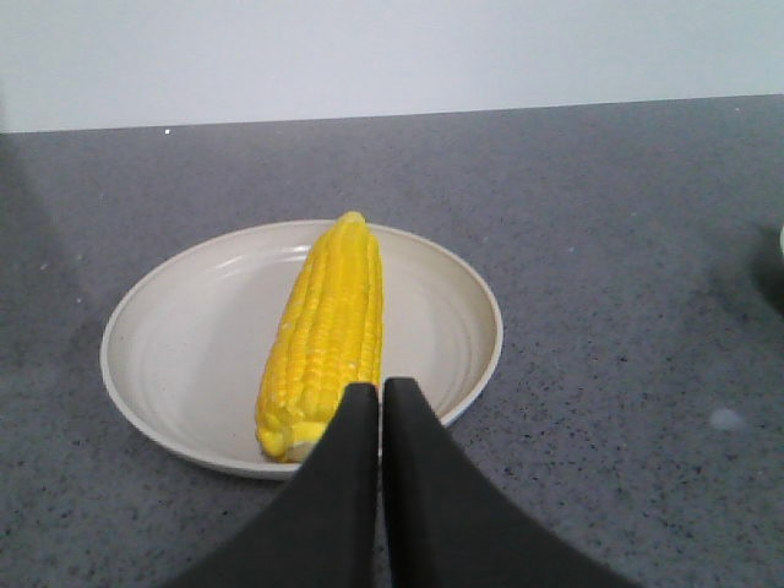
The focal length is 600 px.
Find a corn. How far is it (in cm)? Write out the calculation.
Pixel: (327, 342)
Edges: (279, 323), (380, 357)
Size in pixels = √((380 - 279)² + (357 - 323)²) = 107 px
Real size ≈ 4.9 cm
Depth = focal length × real size / size in pixels = 600 × 4.9 / 107 = 27.5 cm
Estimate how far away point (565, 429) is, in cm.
27.5
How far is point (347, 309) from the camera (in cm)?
27.9
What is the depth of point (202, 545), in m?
0.228
